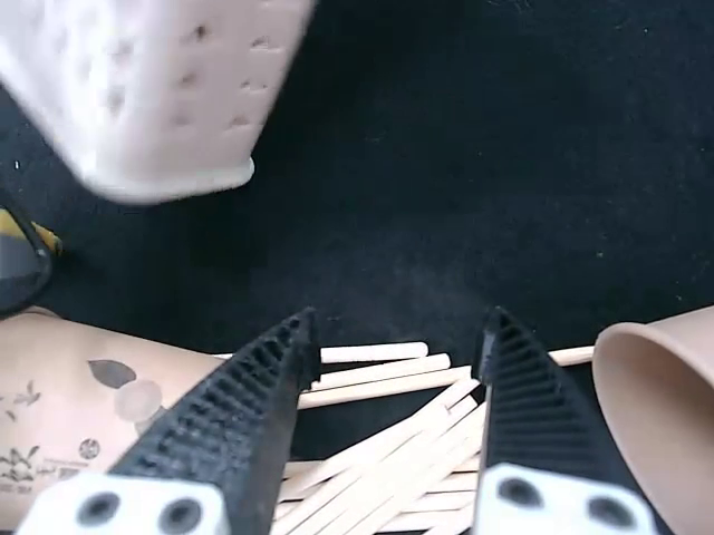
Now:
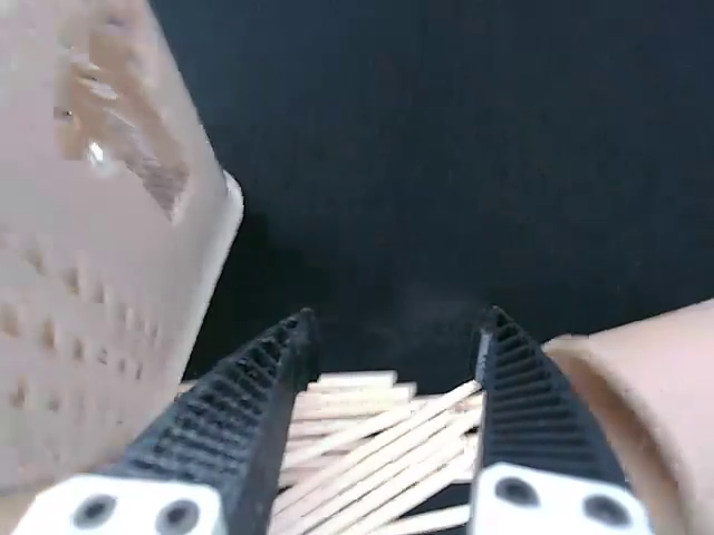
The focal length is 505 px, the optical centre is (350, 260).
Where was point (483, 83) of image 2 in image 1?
[526, 25]
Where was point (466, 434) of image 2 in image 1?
hidden
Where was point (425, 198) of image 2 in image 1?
[463, 176]
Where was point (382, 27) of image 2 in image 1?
out of view
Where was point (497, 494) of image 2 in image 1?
on the gripper
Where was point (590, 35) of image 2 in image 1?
out of view
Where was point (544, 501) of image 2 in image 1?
on the gripper
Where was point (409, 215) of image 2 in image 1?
[446, 198]
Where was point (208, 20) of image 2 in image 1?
out of view
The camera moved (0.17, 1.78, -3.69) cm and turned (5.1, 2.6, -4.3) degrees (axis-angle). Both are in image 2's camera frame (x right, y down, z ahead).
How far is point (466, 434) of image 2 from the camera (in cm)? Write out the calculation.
Same point in image 1: hidden, so can't triangulate
Depth ≈ 20.7 cm
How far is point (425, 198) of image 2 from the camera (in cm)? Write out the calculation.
Same point in image 1: (463, 176)
Lens distortion: small
With the camera's turn undone = (463, 176) rotated by (-5.1, -2.6, 4.3) degrees = (442, 230)
Disparity in y = 230 - 198 = 32 px
Pixels from centre = 230 - 260 = -30 px
Depth = (focal length * move down - pixels from centre * move ahead) / disparity = (505 * 1.78 - (-30) * (-3.69)) / 32 = (898.9 - 110.7) / 32 = 788.2 / 32 = 24.6 cm
